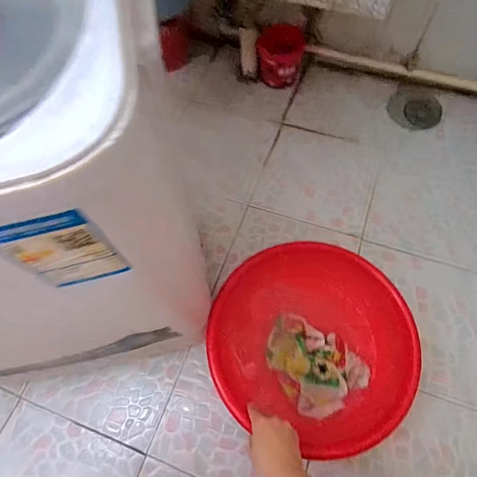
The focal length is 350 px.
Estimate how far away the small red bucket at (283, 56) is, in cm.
102.5
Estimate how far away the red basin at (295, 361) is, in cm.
68.0
